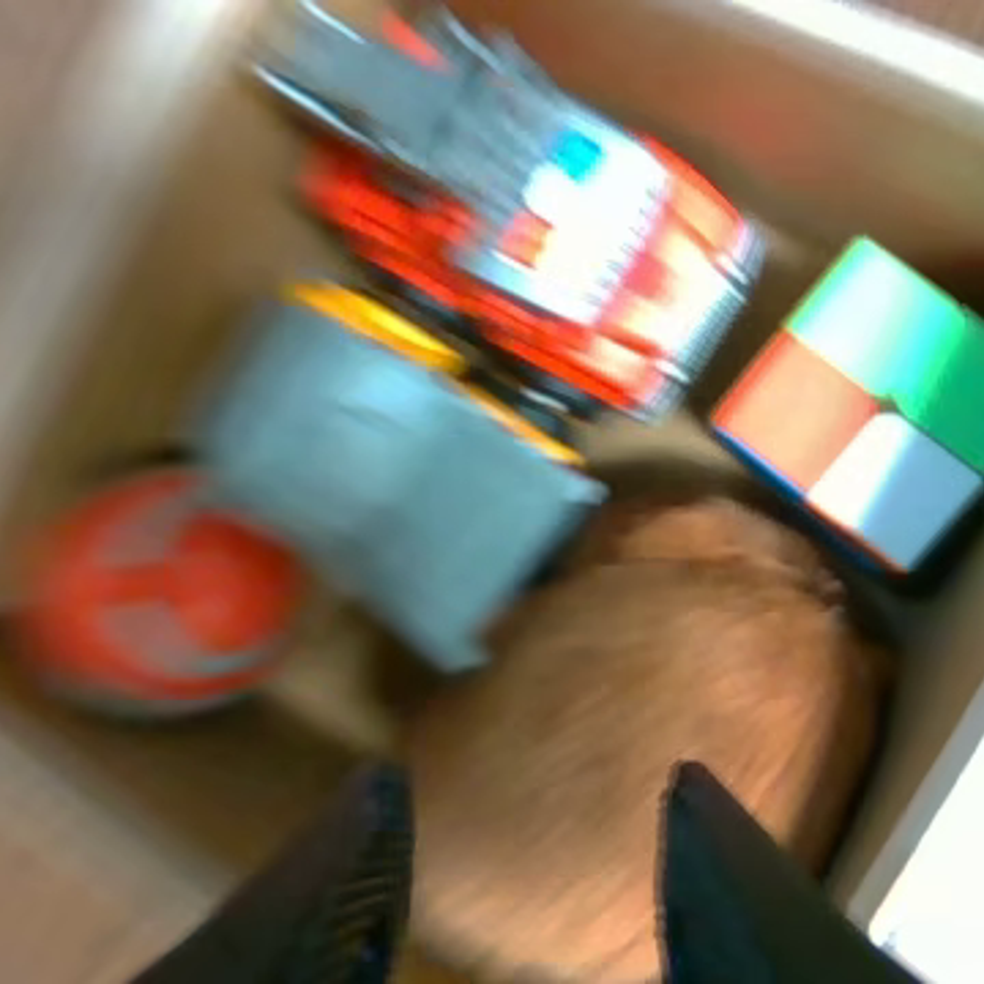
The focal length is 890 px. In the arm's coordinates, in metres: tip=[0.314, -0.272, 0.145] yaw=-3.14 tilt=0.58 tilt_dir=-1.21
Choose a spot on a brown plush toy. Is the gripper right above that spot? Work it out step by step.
Brown plush toy: pixel (687, 654)
Spot straight below the gripper: (600, 709)
Offset right in the picture: about 0.015 m
Offset up in the picture: about 0.010 m
Picture right, in the arm's axes = (cos(yaw), sin(yaw)) = (cos(-3.14), sin(-3.14)) = (-1.000, -0.002)
Picture up, in the arm's axes = (-sin(yaw), cos(yaw)) = (0.002, -1.000)
Move = offset right * picture right + offset up * picture up = 0.015 * (-1.000, -0.002) + 0.010 * (0.002, -1.000) = (-0.015, -0.010) m
New position = tip + move = (0.314, -0.272) + (-0.015, -0.010) = (0.299, -0.282) m
Length of the move = sqrt((-0.015)^2 + (-0.010)^2) = 0.018 m
Lined up (within 0.02 m)? 0.018 < 0.02, so yes
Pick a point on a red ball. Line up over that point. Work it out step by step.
Red ball: pixel (165, 599)
Spot straight below the gripper: (600, 709)
Offset right in the picture: about -0.092 m
Offset up in the picture: about 0.018 m
Picture right, in the arm's axes = (cos(yaw), sin(yaw)) = (cos(-3.14), sin(-3.14)) = (-1.000, -0.002)
Picture up, in the arm's axes = (-sin(yaw), cos(yaw)) = (0.002, -1.000)
Move = offset right * picture right + offset up * picture up = -0.092 * (-1.000, -0.002) + 0.018 * (0.002, -1.000) = (0.092, -0.018) m
New position = tip + move = (0.314, -0.272) + (0.092, -0.018) = (0.406, -0.290) m
Length of the move = sqrt(0.092^2 + (-0.018)^2) = 0.094 m
Lined up before the move (within 0.02 m)? 0.094 >= 0.02, so no
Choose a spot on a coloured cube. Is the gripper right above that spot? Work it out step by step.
Coloured cube: pixel (881, 411)
Spot straight below the gripper: (600, 709)
Offset right in the picture: about 0.054 m
Offset up in the picture: about 0.059 m
Picture right, in the arm's axes = (cos(yaw), sin(yaw)) = (cos(-3.14), sin(-3.14)) = (-1.000, -0.002)
Picture up, in the arm's axes = (-sin(yaw), cos(yaw)) = (0.002, -1.000)
Move = offset right * picture right + offset up * picture up = 0.054 * (-1.000, -0.002) + 0.059 * (0.002, -1.000) = (-0.054, -0.059) m
New position = tip + move = (0.314, -0.272) + (-0.054, -0.059) = (0.260, -0.331) m
Length of the move = sqrt((-0.054)^2 + (-0.059)^2) = 0.080 m
Lined up (within 0.02 m)? 0.080 >= 0.02, so no
